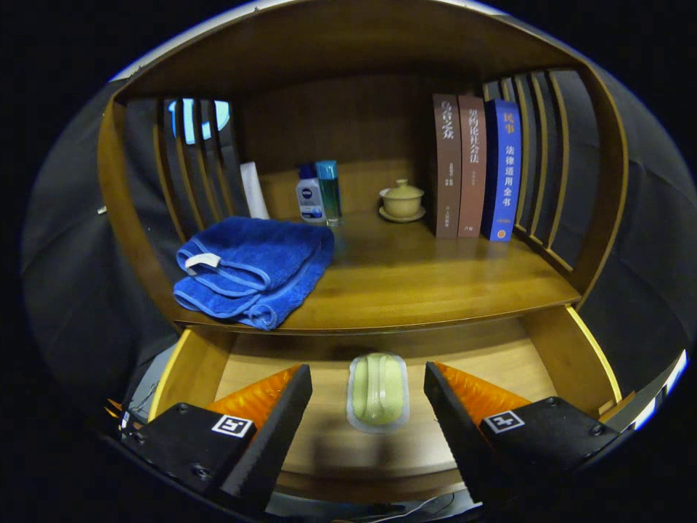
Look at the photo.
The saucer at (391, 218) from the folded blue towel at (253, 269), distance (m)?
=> 0.274
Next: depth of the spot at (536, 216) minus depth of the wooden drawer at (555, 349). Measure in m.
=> 0.073
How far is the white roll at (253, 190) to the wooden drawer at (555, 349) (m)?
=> 0.572
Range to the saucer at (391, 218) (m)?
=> 0.419
